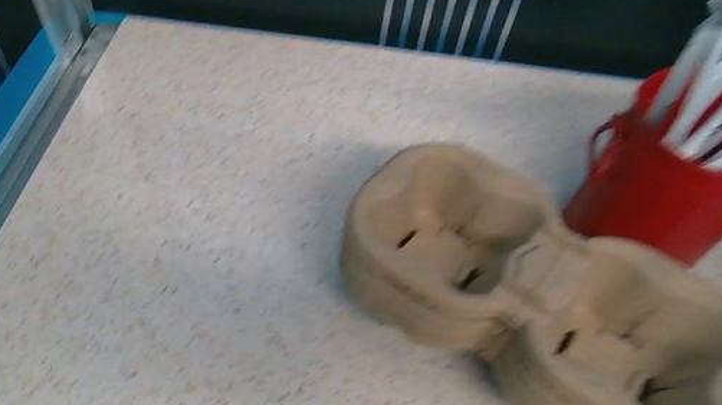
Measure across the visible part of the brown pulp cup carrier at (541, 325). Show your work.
Physical size ≈ 9.8 cm
Edges: (503, 395), (589, 239)
Apparent size = √((589 - 503)² + (395 - 239)²) = 178 px
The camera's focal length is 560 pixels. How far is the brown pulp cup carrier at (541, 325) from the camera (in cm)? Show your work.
Depth = focal length · physical size / apparent size = 560 · 9.8 / 178 = 30.8 cm
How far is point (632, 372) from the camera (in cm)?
30.5
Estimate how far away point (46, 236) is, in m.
0.408
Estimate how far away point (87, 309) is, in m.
0.375
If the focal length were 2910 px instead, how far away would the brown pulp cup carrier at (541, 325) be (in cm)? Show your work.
Depth = focal length · physical size / apparent size = 2910 · 9.8 / 178 = 160.2 cm
